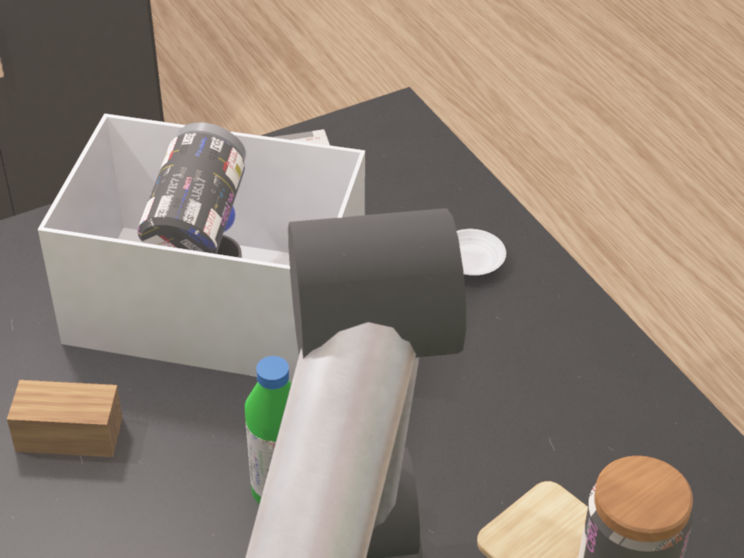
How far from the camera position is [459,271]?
0.922m

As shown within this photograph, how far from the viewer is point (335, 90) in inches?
130.86

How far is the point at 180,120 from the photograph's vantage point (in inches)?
127.46

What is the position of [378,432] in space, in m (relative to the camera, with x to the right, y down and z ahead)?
(0.004, 0.098, 0.916)

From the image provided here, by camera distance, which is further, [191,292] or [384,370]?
[191,292]

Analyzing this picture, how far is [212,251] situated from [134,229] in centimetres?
26.9

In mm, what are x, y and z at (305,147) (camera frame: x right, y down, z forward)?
(-73, -145, 1583)

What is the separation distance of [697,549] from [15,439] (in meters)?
0.692

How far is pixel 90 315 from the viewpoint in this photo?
1.551m

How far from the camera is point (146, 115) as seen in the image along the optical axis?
288.3 centimetres

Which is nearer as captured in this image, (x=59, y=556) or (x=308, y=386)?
(x=308, y=386)

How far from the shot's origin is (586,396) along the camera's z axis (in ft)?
5.065

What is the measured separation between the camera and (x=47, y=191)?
9.590ft

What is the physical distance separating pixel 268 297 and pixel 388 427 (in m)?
0.568

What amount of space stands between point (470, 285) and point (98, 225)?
0.432 metres

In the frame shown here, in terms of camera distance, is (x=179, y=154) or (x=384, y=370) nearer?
(x=384, y=370)

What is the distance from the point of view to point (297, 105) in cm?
328.0

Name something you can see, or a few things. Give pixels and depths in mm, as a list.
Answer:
- block [65, 418]: 1449 mm
